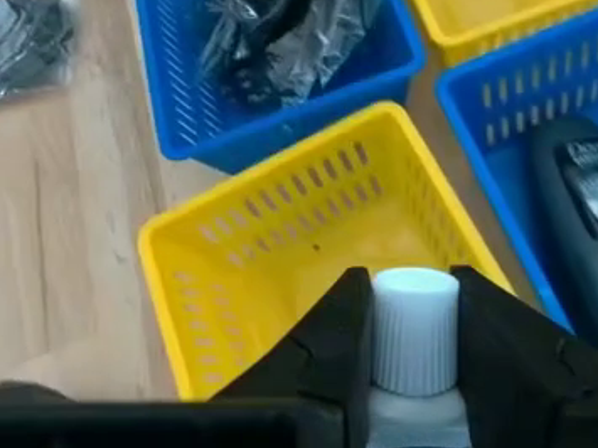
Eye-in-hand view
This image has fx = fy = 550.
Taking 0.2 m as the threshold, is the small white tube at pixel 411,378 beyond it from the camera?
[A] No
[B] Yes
[A] No
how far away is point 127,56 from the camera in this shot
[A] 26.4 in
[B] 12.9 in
[B] 12.9 in
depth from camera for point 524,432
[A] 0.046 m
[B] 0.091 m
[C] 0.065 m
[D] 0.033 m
[C] 0.065 m
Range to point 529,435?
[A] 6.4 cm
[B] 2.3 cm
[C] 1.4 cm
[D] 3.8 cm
[A] 6.4 cm
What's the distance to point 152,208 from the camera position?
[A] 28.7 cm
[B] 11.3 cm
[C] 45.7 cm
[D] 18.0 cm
[A] 28.7 cm
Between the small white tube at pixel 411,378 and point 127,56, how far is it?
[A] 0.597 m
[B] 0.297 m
[B] 0.297 m
